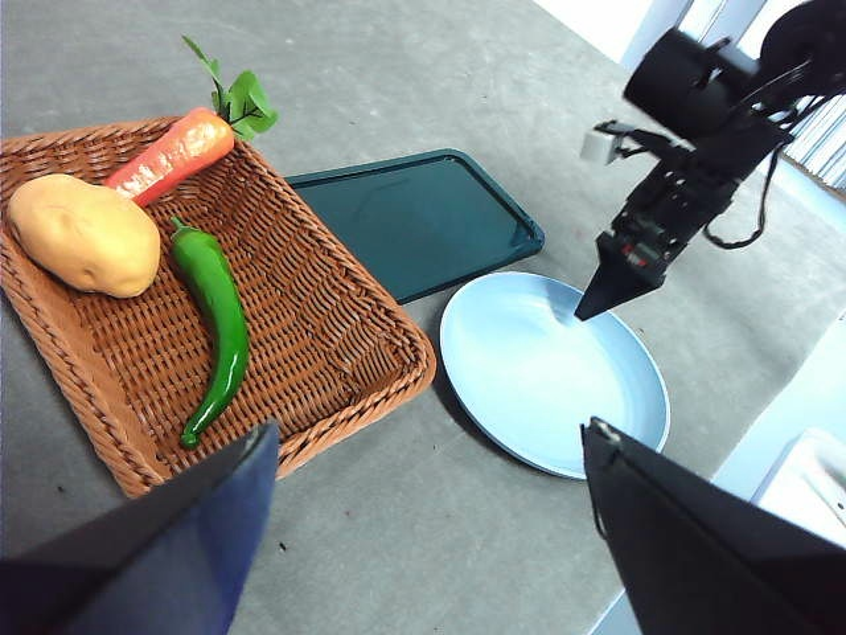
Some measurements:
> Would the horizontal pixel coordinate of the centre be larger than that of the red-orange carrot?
yes
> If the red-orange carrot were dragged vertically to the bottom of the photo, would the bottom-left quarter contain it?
yes
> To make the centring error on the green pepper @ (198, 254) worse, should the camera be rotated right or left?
right
